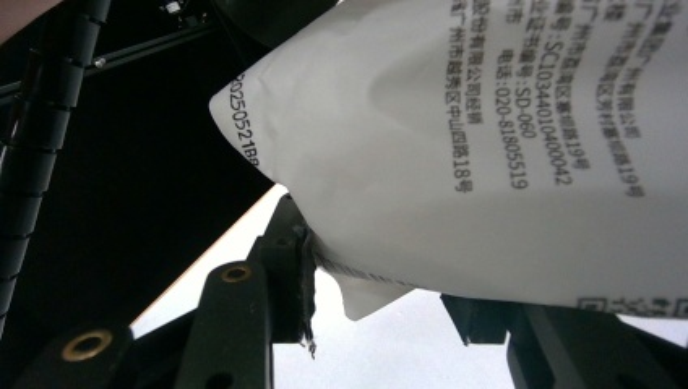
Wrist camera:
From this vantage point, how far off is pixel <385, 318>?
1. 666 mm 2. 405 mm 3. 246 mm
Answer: 3
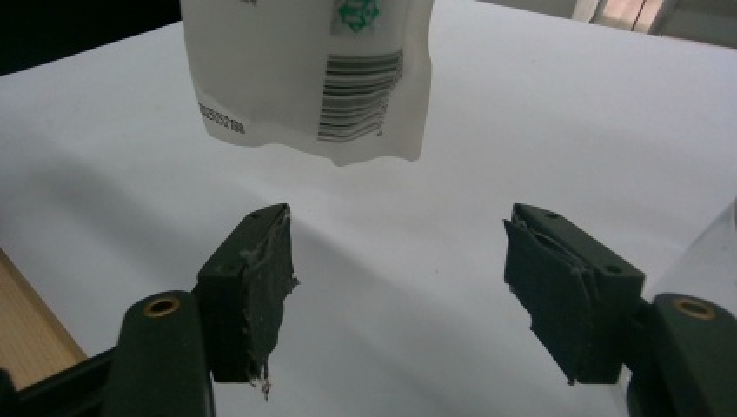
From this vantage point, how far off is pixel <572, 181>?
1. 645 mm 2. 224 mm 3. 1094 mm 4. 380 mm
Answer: 2
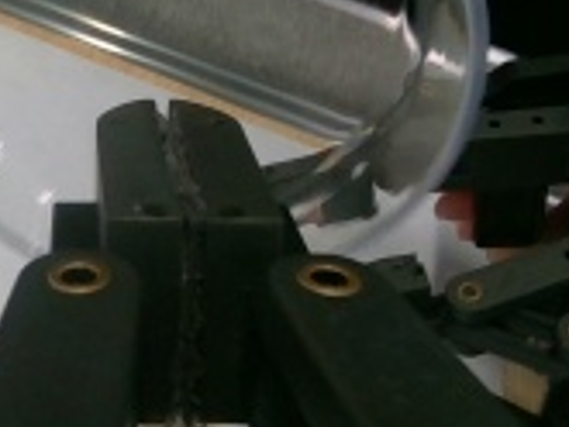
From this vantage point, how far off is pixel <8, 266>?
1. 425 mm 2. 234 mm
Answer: 2
